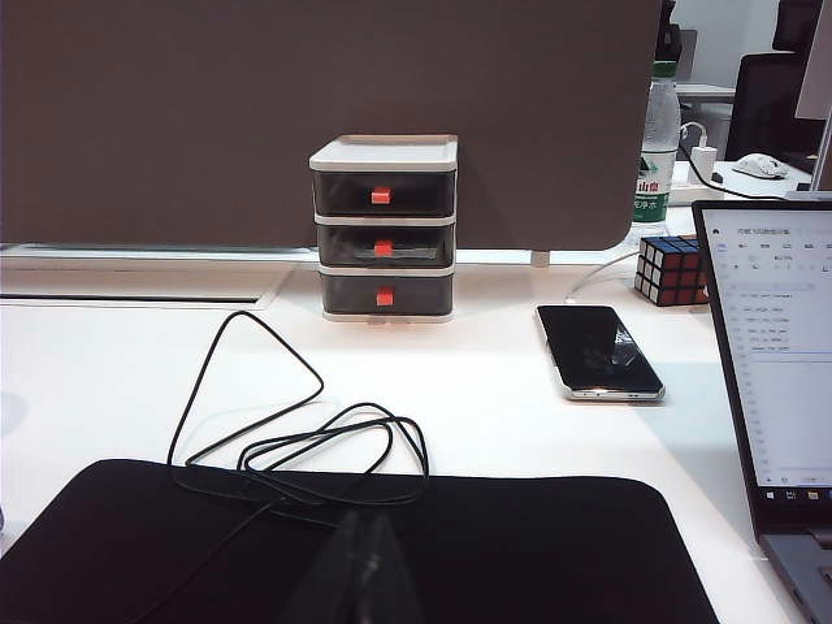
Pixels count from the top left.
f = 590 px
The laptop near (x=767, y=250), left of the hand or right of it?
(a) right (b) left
a
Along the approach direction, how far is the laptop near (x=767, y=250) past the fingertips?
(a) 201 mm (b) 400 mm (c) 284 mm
c
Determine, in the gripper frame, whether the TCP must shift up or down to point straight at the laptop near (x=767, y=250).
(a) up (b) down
b
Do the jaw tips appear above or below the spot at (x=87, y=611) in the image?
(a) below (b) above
b
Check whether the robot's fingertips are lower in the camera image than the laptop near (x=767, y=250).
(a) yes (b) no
a
